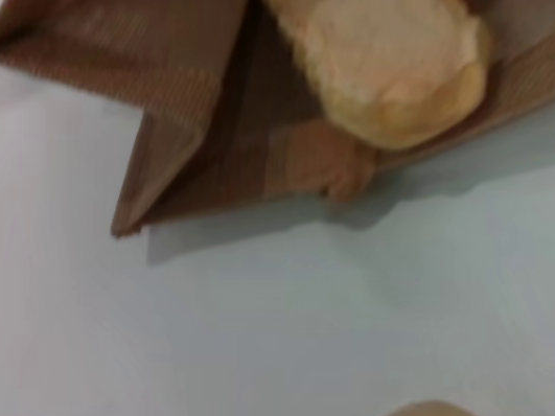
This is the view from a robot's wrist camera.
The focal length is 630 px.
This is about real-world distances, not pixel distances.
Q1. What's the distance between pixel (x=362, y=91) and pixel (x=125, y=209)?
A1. 4.8 inches.

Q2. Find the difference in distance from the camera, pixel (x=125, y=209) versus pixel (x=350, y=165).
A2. 1.7 inches.

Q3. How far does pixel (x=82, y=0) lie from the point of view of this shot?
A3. 9.8 inches.

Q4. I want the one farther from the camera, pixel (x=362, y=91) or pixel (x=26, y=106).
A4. Pixel (x=26, y=106).

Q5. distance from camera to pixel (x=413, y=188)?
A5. 9.7 inches.

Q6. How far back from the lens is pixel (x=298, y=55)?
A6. 9.6 inches.

